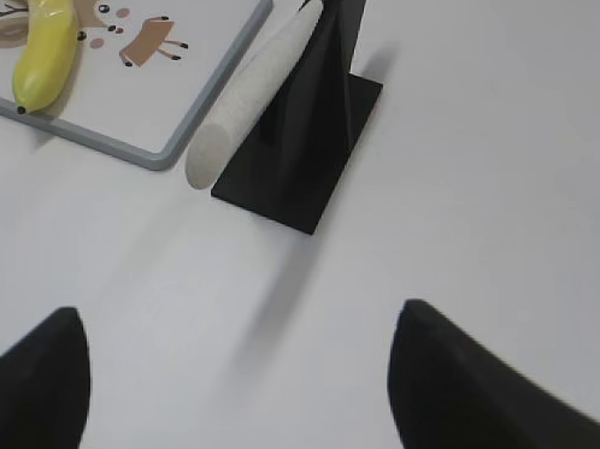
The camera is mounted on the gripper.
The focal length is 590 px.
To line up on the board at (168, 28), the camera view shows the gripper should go up.
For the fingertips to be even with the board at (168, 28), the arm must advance 42.5 cm.
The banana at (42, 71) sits 36.8 cm from the gripper's fingertips.
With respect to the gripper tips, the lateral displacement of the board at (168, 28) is 5.5 cm to the left.
